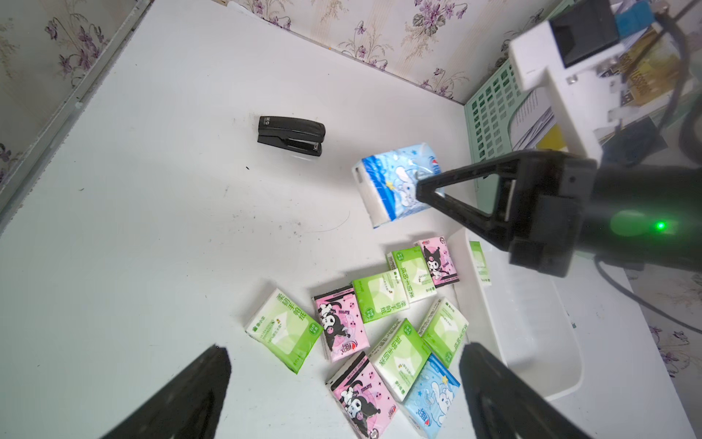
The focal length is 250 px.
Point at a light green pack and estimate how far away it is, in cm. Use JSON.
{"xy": [281, 325], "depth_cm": 27.6}
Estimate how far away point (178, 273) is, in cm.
28.8
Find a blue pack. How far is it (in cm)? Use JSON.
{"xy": [427, 401], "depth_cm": 29.9}
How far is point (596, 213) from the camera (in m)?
0.14
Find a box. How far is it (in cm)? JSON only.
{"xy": [400, 354], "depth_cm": 31.0}
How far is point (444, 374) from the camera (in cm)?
32.0
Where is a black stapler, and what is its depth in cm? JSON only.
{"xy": [296, 134], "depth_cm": 37.9}
